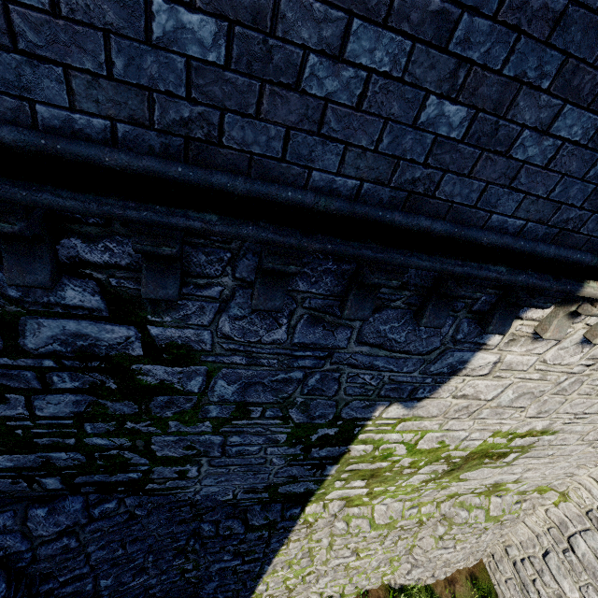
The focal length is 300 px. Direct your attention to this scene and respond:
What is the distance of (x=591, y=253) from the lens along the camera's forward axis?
276 cm

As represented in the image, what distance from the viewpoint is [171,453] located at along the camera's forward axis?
16.2ft

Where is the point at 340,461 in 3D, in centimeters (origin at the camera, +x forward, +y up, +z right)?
(613, -333, 85)

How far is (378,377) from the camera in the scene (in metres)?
4.42

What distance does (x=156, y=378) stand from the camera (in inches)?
147

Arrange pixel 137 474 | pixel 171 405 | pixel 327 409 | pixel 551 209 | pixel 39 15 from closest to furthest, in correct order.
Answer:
1. pixel 39 15
2. pixel 551 209
3. pixel 171 405
4. pixel 327 409
5. pixel 137 474

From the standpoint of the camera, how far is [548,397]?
5703mm

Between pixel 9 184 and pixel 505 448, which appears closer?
pixel 9 184

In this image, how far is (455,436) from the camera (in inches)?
245

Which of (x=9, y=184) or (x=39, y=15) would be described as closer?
(x=39, y=15)

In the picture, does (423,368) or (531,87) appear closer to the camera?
(531,87)

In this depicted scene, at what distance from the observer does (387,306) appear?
352cm

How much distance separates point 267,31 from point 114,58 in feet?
2.51

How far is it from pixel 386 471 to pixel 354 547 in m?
4.01

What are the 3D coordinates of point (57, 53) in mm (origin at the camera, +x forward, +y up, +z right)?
(1427, 1170, -1153)

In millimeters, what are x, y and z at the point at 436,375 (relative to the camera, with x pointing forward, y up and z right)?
(4625, -1178, 2132)

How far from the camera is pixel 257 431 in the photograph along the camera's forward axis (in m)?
4.89

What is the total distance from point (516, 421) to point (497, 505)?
5.63 m

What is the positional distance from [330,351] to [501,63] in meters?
3.08

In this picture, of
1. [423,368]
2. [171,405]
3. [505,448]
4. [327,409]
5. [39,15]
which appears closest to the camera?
[39,15]

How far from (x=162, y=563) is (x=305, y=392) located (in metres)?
6.50

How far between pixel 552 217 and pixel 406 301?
1512 millimetres

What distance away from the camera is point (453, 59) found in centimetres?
167
